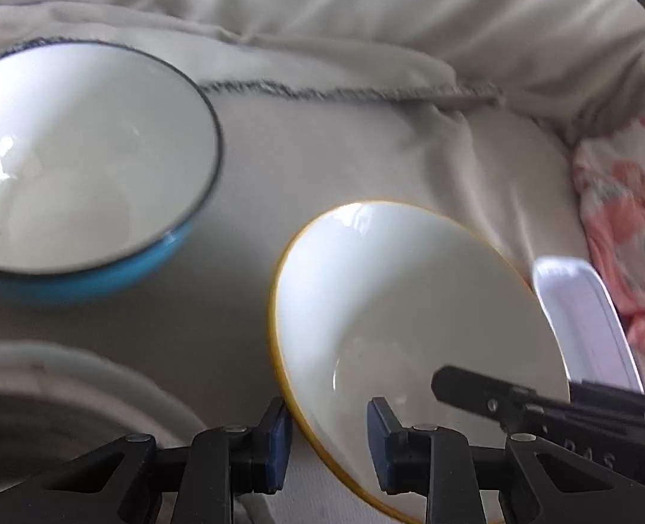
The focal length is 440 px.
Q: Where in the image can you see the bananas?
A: not found
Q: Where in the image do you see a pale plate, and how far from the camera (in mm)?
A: (28, 360), 125 millimetres
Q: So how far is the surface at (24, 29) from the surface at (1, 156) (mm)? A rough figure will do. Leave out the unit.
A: 171
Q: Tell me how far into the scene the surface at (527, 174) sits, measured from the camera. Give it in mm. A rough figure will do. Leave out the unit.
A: 461
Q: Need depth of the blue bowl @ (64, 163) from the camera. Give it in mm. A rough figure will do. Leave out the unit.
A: 222
